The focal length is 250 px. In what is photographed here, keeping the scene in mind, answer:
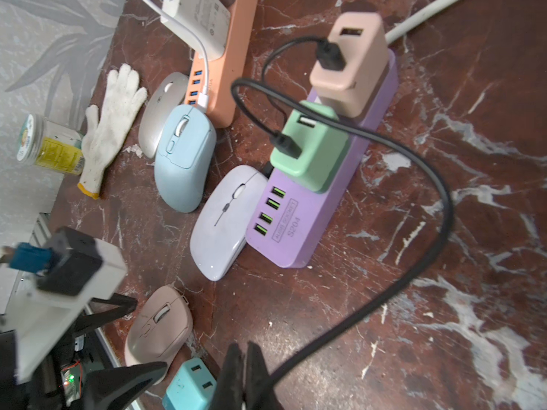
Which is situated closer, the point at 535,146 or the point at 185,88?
the point at 535,146

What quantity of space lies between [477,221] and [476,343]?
6.7 cm

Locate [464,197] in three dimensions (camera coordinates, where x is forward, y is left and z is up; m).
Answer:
(0.176, -0.119, 0.004)

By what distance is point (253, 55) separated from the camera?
0.908 feet

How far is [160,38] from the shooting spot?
0.371 metres

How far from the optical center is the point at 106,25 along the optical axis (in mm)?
475

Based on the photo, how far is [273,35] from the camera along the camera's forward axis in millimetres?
269

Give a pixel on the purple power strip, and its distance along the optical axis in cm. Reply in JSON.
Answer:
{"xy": [313, 233], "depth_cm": 19.3}

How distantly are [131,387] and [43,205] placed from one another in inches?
20.83

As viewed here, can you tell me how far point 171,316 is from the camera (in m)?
0.242

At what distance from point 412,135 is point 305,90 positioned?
0.324 feet

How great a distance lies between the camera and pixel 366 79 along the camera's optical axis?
0.154 m

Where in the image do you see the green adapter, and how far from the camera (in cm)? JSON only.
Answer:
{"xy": [309, 148], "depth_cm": 14.4}

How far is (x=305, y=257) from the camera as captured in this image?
0.203m

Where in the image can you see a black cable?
(448, 202)

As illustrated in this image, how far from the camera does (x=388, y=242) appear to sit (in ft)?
0.624

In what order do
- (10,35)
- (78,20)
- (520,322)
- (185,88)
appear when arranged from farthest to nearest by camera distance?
(78,20) > (10,35) > (185,88) > (520,322)

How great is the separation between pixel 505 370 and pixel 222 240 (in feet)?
0.644

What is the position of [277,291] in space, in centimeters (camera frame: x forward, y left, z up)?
(22.0, -0.2, -7.1)

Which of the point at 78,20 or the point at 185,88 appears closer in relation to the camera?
the point at 185,88
